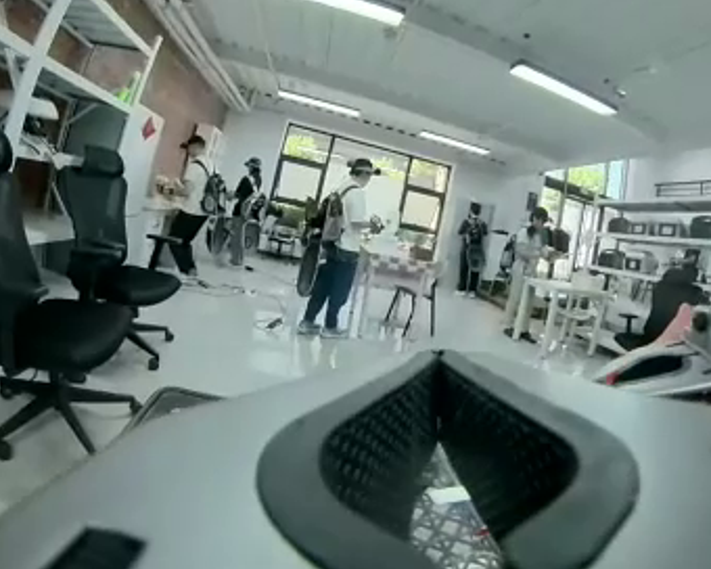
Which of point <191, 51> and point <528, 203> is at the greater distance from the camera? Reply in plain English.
I'd go with point <528, 203>.
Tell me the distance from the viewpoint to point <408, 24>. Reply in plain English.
Somewhere near 1.94 meters.
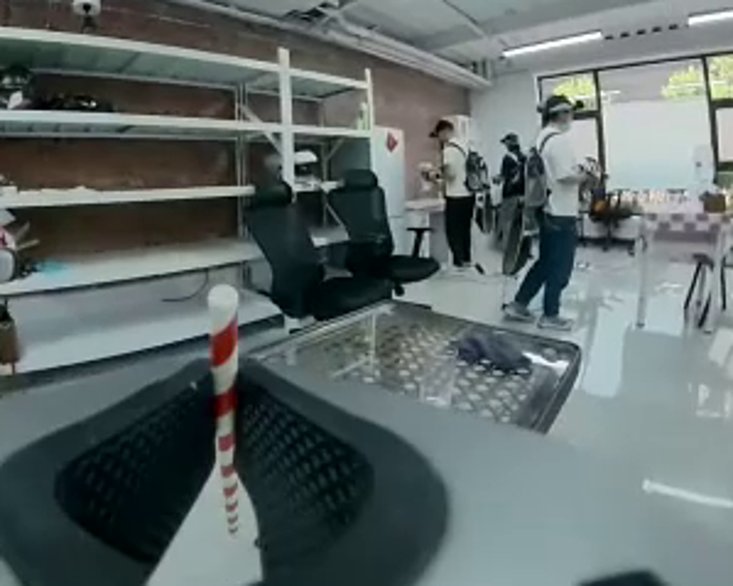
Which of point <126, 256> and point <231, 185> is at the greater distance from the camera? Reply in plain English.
I'd go with point <231, 185>.
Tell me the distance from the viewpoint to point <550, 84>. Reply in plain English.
Somewhere near 4.99 meters.
